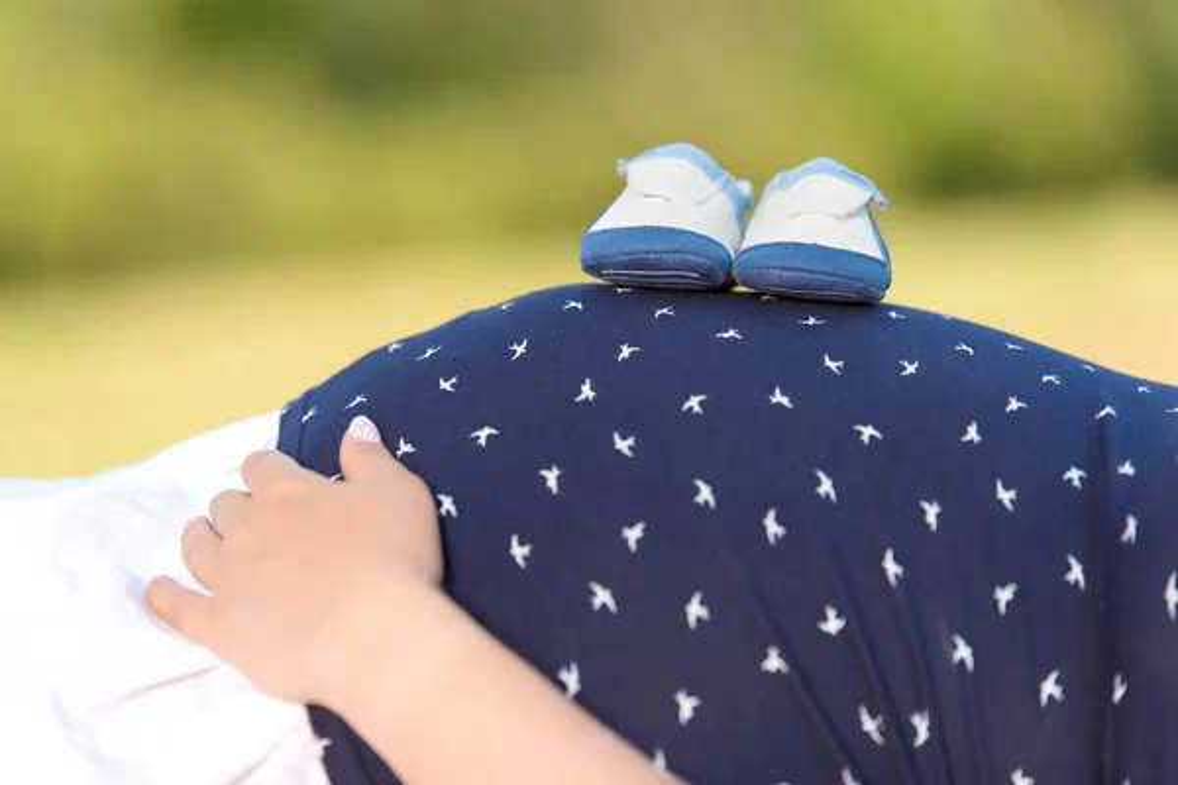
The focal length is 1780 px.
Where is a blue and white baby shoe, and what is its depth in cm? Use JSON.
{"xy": [670, 222], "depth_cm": 63.8}
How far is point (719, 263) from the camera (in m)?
0.631
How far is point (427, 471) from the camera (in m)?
0.571
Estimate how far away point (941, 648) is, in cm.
54.2
